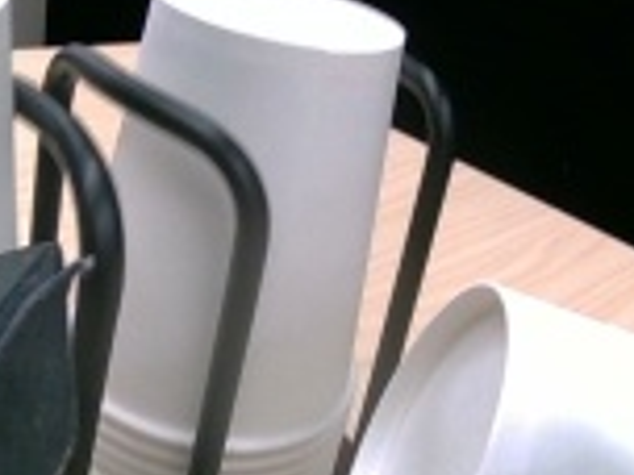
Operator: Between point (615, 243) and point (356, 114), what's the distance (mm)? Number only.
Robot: 361
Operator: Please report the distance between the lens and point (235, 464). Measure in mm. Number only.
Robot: 202
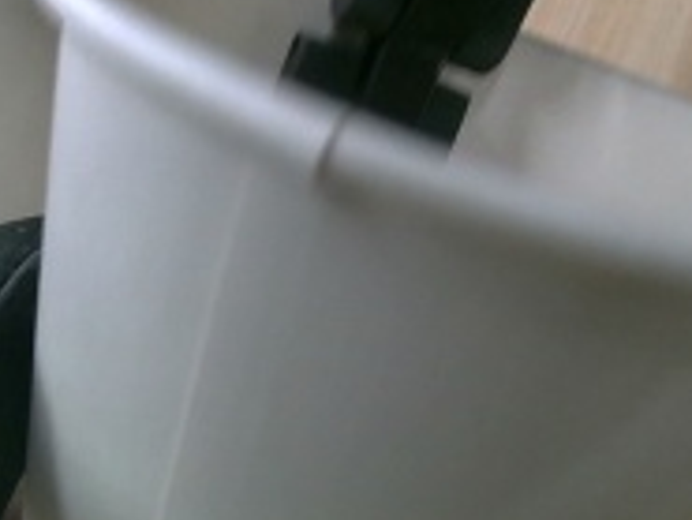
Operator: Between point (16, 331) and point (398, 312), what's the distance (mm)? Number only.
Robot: 42
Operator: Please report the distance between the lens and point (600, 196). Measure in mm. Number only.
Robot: 106
